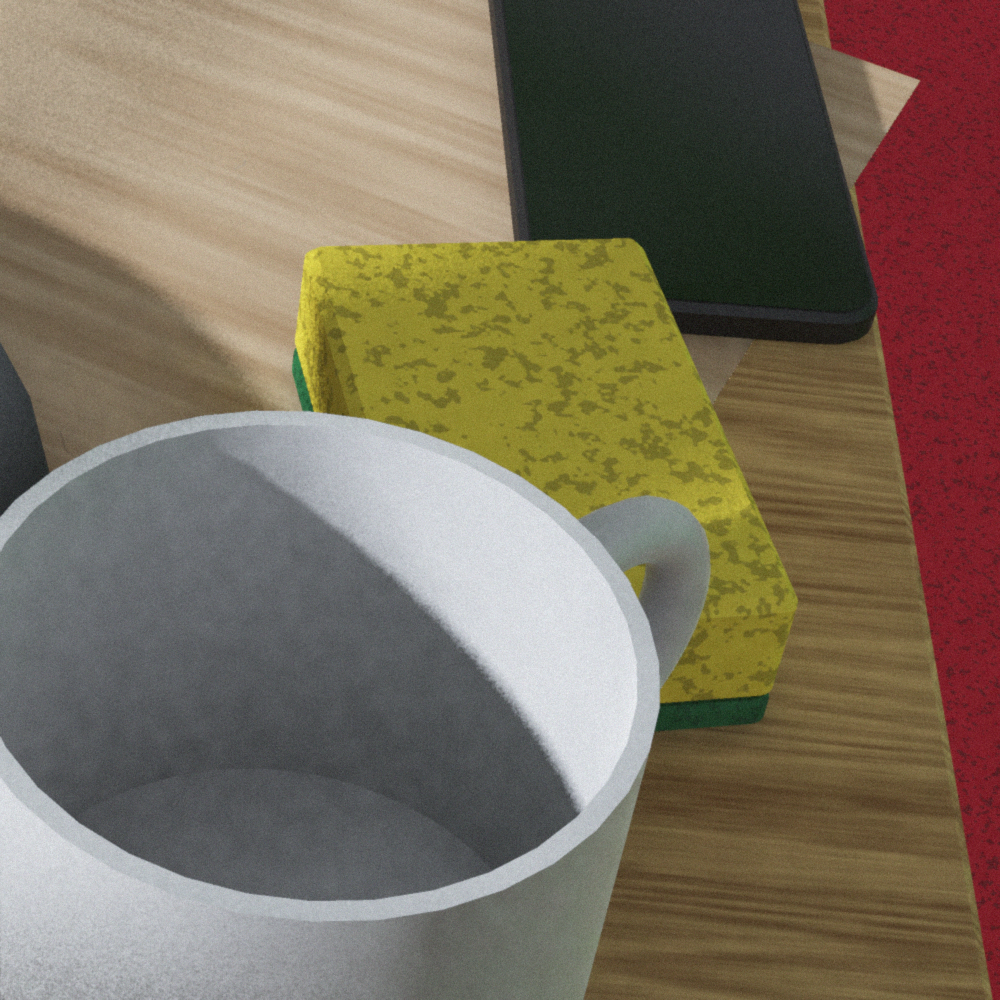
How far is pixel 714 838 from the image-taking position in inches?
16.74

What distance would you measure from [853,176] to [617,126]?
5.5 centimetres

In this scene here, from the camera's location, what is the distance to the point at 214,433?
0.366 meters

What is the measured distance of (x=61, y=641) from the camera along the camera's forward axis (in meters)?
0.374

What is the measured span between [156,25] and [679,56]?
11.7 centimetres

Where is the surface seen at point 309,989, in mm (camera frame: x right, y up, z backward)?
(-23, -58, -313)

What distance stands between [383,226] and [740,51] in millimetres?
106

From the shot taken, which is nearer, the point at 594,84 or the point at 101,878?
the point at 101,878

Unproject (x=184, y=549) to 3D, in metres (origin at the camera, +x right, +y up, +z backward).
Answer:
(-0.046, -0.007, -0.380)

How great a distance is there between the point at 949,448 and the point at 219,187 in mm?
1217

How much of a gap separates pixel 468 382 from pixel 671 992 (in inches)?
4.52

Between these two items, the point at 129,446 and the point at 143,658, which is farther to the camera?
the point at 143,658

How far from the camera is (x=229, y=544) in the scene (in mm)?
382

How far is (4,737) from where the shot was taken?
0.370m

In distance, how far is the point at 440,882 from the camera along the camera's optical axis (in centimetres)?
40.5

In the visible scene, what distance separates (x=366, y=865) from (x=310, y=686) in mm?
29

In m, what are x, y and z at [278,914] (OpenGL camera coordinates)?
(-0.026, -0.048, -0.304)

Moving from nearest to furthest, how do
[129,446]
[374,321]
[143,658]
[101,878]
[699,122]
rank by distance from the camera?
[101,878] < [129,446] < [143,658] < [374,321] < [699,122]

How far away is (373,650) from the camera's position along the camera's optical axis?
39.7cm

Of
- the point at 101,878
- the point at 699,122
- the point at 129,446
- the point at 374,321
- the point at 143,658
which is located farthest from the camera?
the point at 699,122

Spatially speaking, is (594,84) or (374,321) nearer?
(374,321)

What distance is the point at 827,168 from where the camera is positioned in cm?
56.1

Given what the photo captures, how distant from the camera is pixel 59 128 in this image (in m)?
0.545
